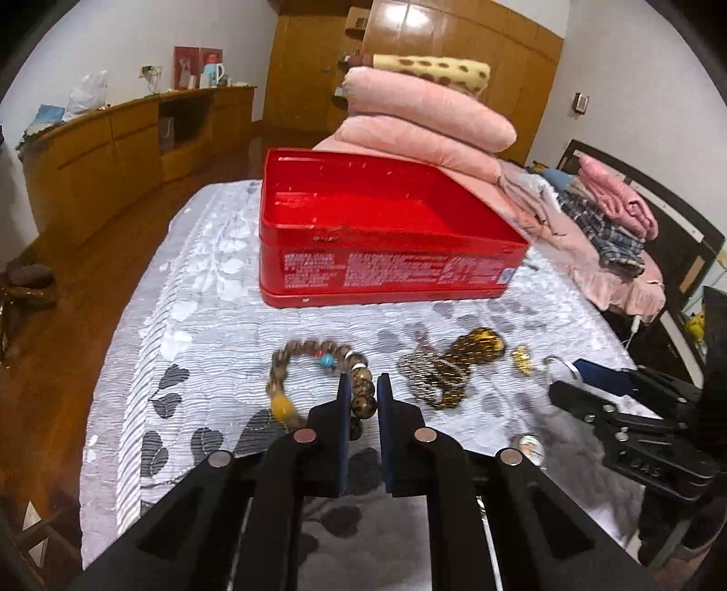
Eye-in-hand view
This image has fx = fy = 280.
Need depth of the spot at (562, 115) from the camera.
A. 1.9 m
B. 12.1 m
C. 6.5 m
D. 3.5 m
Answer:
A
What's the depth to the spot at (279, 90)?
A. 2.7 m
B. 1.1 m
C. 1.7 m
D. 4.3 m
Answer:
A
Which is at less depth: the spot at (225, 173) or the spot at (293, 210)?
A. the spot at (293, 210)
B. the spot at (225, 173)
Answer:
A
How far away from the viewer does the spot at (556, 180) sit?
A. 7.1 m
B. 1.6 m
C. 3.3 m
Answer:
B
Distance of the spot at (323, 478) from camera < 0.036 m?
A. Yes
B. No
Answer:
B
